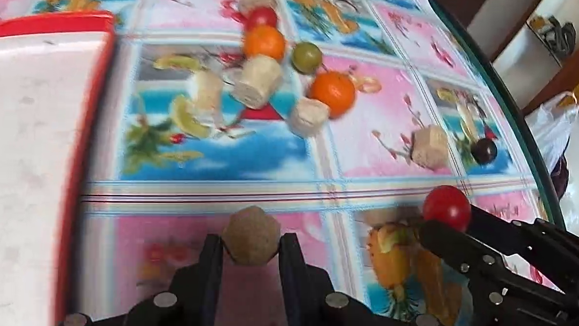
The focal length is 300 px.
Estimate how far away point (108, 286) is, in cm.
13.4
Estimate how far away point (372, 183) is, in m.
0.198
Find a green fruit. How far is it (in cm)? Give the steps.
Location: (306, 56)
Opposite edges: (293, 49), (319, 66)
Size in the image = sqrt((319 - 293)^2 + (66 - 49)^2) = 31 px
True size ≈ 2.4 cm
Depth = focal length * true size / size in the image = 300 * 2.4 / 31 = 23.2 cm
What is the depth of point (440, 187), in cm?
15.6
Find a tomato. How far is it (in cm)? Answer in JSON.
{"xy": [266, 16], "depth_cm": 22.8}
